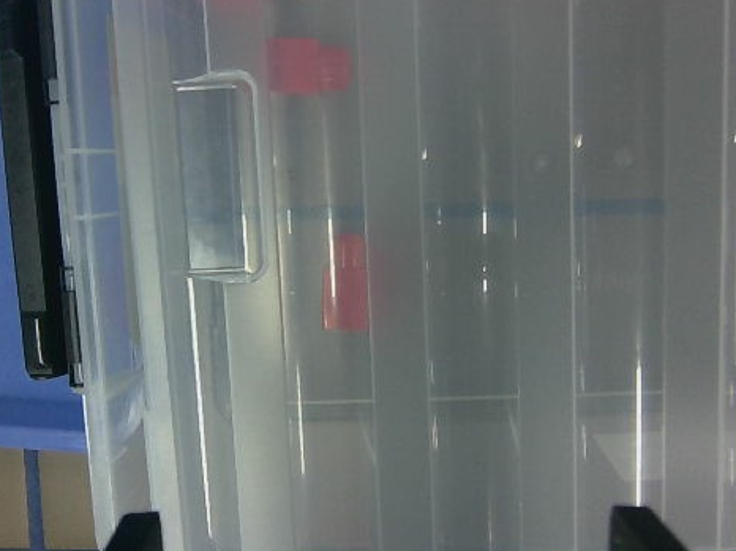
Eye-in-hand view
Point (62, 354) sits 12.8 in from the camera.
Given point (57, 73) and point (37, 400), the farther one from the lens is point (37, 400).
The camera is separated from point (8, 133) by 12.3 in.
The camera is separated from point (3, 35) by 12.0 in.
